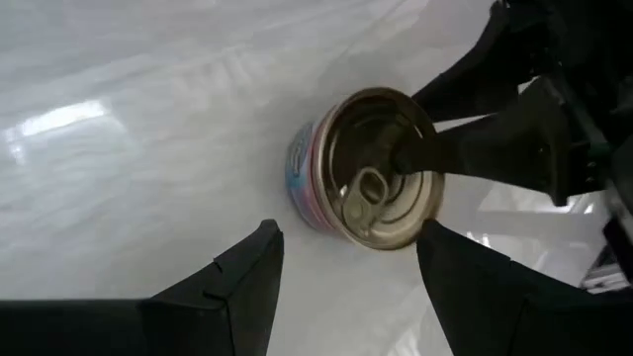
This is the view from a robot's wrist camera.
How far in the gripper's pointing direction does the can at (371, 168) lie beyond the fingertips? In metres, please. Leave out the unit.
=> 0.063
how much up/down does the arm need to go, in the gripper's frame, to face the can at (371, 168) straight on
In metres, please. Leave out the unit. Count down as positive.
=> -0.004
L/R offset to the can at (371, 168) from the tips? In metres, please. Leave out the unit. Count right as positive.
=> 0.017
